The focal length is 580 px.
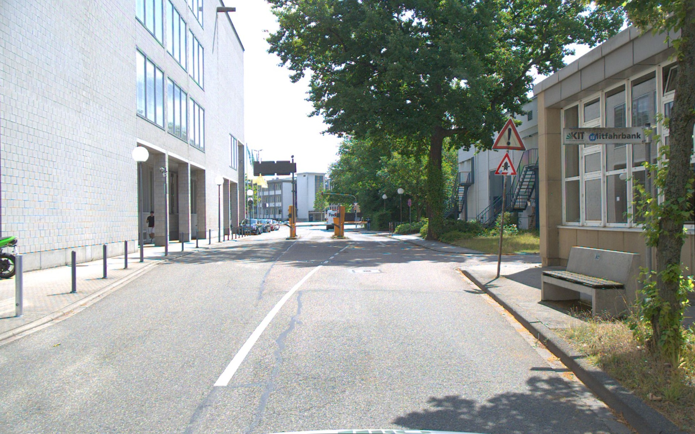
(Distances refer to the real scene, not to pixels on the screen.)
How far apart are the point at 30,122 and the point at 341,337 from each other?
13554 mm

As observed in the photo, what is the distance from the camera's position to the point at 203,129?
41907mm

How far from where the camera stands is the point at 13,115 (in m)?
15.8

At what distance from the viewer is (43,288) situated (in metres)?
13.1

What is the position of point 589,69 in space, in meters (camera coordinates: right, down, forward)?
(5.51, -3.20, 13.61)

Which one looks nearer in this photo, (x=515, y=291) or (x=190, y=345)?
(x=190, y=345)

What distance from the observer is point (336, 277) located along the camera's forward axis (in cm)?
1484

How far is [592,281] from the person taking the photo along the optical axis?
824 cm

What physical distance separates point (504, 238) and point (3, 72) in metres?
22.6

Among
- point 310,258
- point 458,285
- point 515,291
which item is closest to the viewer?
point 515,291

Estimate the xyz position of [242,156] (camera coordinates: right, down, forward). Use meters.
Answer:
(-12.07, -5.94, 63.63)

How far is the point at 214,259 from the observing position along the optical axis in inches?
901

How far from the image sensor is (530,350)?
6.77 m

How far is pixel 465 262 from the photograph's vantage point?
64.2 ft

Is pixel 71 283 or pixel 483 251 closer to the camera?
pixel 71 283

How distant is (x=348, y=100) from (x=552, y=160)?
46.7 ft

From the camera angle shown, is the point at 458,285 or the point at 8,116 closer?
the point at 458,285

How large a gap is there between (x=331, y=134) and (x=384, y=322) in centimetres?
2518

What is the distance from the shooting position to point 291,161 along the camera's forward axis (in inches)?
1725

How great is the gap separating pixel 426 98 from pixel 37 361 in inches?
1065

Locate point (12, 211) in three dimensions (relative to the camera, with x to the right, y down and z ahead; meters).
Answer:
(-9.09, -0.05, 15.59)

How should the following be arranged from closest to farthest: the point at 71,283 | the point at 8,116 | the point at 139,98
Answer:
the point at 71,283, the point at 8,116, the point at 139,98

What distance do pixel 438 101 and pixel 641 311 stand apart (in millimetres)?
23167
